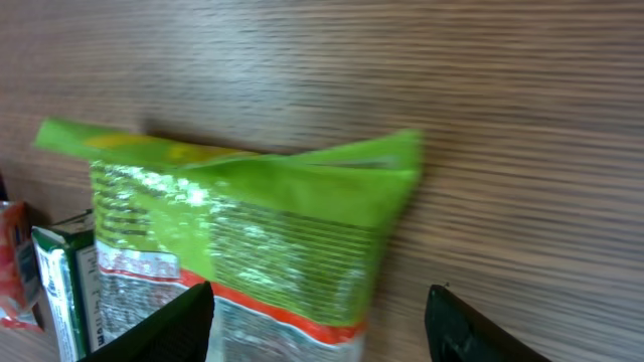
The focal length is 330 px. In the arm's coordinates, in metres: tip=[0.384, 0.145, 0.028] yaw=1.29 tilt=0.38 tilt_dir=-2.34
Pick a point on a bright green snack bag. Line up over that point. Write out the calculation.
Bright green snack bag: at (269, 224)
Going straight down, the gripper lands at: (335, 271)
Gap right in the picture ≈ -0.024 m
Gap up in the picture ≈ 0.014 m
Picture right, in the arm's axes = (cos(yaw), sin(yaw)) = (cos(1.29), sin(1.29)) = (0.277, 0.961)
Picture up, in the arm's axes = (-sin(yaw), cos(yaw)) = (-0.961, 0.277)
Move = gap right × picture right + gap up × picture up = -0.024 × (0.277, 0.961) + 0.014 × (-0.961, 0.277) = (-0.020, -0.019) m
Target = tip + move = (0.384, 0.145) + (-0.020, -0.019) = (0.364, 0.126) m
Length of the move = √((-0.020)² + (-0.019)²) = 0.028 m
Lined up already (within 0.02 m)? 0.028 ≥ 0.02, so no
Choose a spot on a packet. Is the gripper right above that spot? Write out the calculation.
Packet: at (18, 269)
Going straight down, the gripper lands at: (335, 271)
Gap right in the picture ≈ -0.213 m
Gap up in the picture ≈ -0.050 m
Picture right, in the arm's axes = (cos(yaw), sin(yaw)) = (cos(1.29), sin(1.29)) = (0.277, 0.961)
Picture up, in the arm's axes = (-sin(yaw), cos(yaw)) = (-0.961, 0.277)
Move = gap right × picture right + gap up × picture up = -0.213 × (0.277, 0.961) + (-0.050) × (-0.961, 0.277) = (-0.011, -0.219) m
Target = tip + move = (0.384, 0.145) + (-0.011, -0.219) = (0.373, -0.074) m
Length of the move = √((-0.011)² + (-0.219)²) = 0.219 m
Lined up (within 0.02 m)? 0.219 ≥ 0.02, so no
